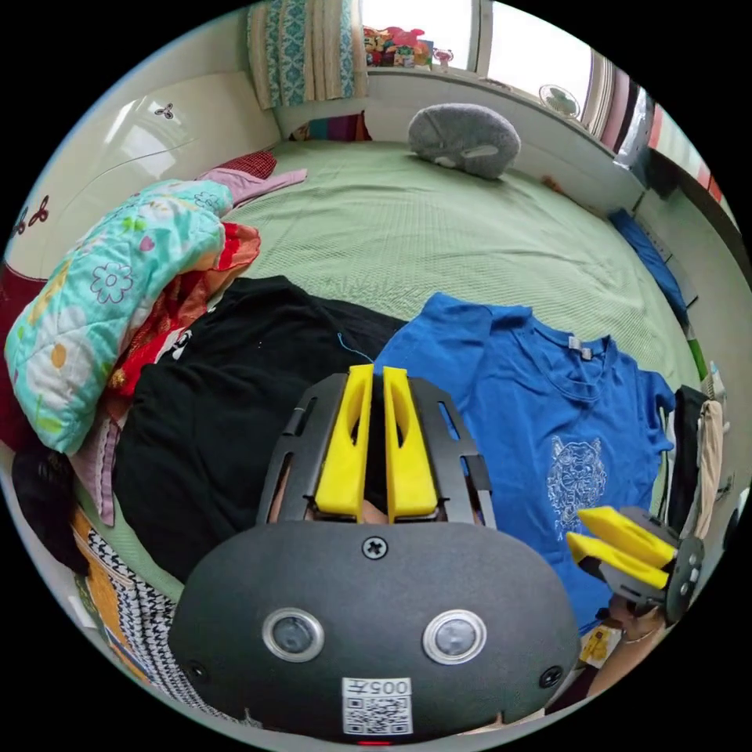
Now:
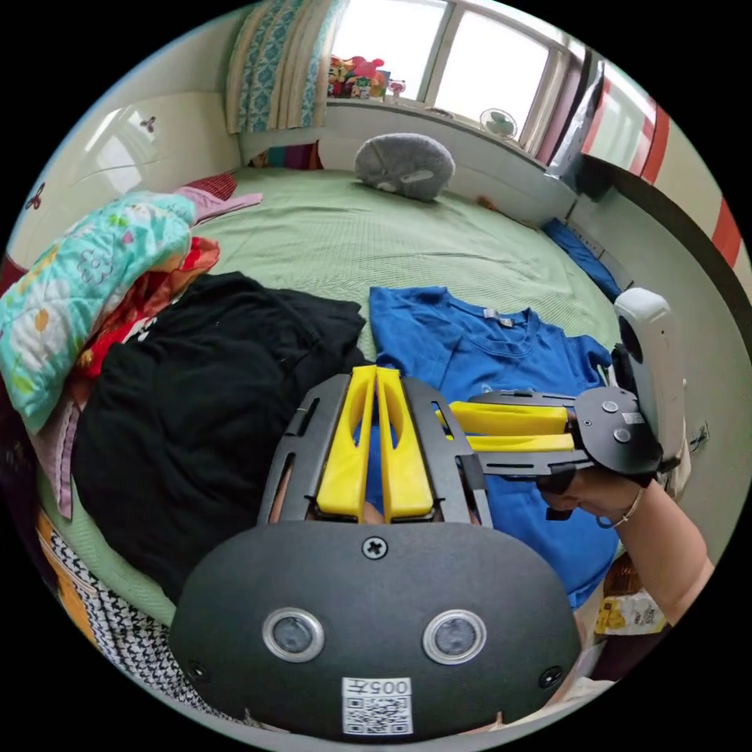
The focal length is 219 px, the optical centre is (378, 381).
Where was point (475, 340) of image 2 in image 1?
[555, 379]
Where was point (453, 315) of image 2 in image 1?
[536, 345]
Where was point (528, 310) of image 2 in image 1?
[608, 338]
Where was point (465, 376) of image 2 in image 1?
[539, 425]
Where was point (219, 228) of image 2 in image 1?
[259, 212]
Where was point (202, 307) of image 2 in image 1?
[241, 321]
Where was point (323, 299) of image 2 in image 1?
[384, 317]
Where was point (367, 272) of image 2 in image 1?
[435, 277]
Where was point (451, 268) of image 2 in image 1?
[529, 273]
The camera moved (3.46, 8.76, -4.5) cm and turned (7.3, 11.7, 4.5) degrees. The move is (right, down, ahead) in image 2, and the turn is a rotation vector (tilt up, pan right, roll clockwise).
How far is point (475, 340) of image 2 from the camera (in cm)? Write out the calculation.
Same point in image 1: (555, 379)
Lens distortion: too large to triangulate
Depth by eye ≈ 36.8 cm
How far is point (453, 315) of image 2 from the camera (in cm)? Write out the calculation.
Same point in image 1: (536, 345)
Lens distortion: too large to triangulate
Depth by eye ≈ 38.1 cm
